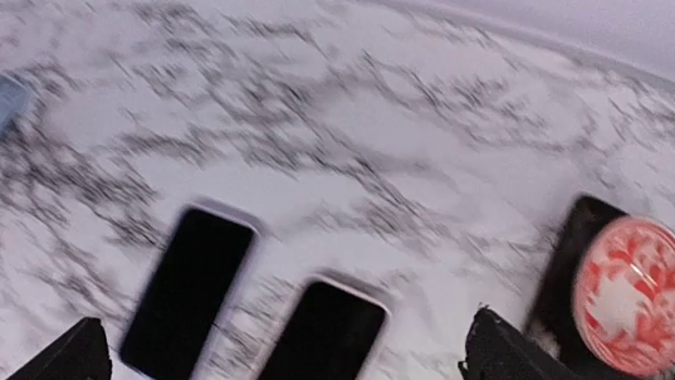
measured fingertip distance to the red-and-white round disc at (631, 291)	329 millimeters
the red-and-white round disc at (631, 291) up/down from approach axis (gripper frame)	down by 140 millimeters
